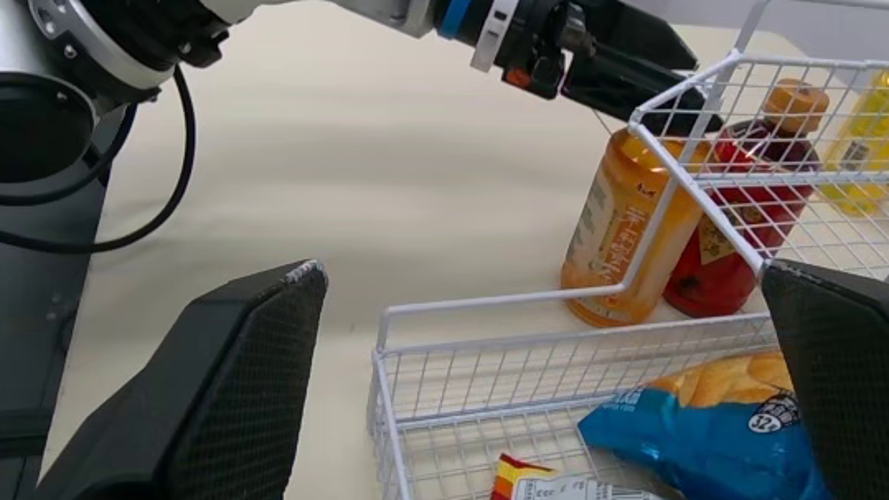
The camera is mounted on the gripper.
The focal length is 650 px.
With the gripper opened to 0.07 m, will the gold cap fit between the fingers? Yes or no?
Yes.
